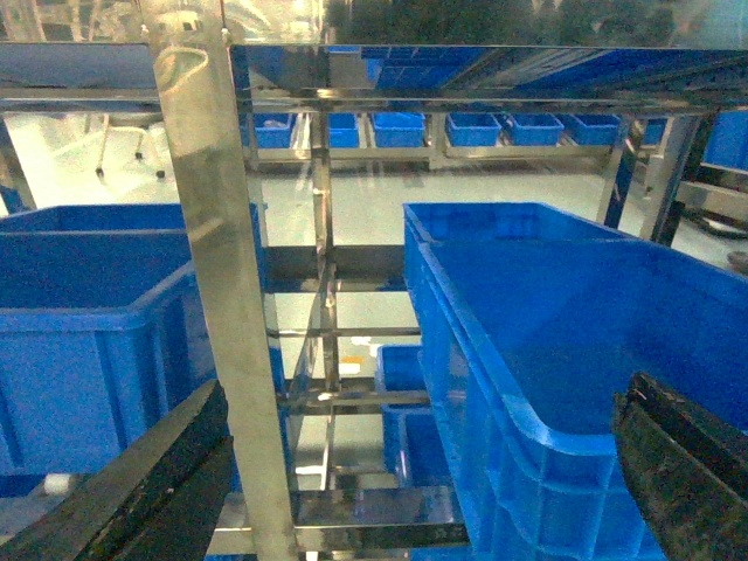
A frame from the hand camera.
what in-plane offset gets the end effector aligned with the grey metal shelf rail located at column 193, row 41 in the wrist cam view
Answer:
left by 96 mm, up by 60 mm
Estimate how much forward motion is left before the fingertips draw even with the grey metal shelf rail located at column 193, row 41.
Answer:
approx. 171 mm
